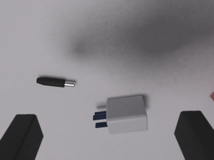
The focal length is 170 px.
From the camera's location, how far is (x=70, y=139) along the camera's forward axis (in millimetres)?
236

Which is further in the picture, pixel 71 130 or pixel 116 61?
pixel 71 130

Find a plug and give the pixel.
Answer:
[54,82]

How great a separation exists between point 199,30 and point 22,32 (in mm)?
156

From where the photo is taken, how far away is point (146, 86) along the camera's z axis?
0.181 meters

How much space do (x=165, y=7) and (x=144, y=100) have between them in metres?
0.102

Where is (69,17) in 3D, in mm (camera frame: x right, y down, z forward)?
(-32, -53, 139)

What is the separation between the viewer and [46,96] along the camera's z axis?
0.620 ft

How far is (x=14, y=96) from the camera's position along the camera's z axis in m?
0.189

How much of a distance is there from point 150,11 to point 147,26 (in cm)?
1.2

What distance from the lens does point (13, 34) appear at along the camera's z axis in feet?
0.484

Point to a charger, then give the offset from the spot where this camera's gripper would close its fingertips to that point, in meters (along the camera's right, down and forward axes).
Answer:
(123, 115), offset (0.016, 0.012, 0.076)

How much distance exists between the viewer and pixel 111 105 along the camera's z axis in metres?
0.180

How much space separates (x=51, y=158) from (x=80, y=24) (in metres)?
0.223

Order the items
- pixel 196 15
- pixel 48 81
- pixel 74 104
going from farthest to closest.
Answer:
pixel 74 104 > pixel 48 81 > pixel 196 15

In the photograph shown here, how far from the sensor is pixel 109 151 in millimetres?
252

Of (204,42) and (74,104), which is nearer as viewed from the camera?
(204,42)

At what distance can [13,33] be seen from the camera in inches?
5.79

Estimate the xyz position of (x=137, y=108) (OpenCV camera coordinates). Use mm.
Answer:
(31, 29, 170)
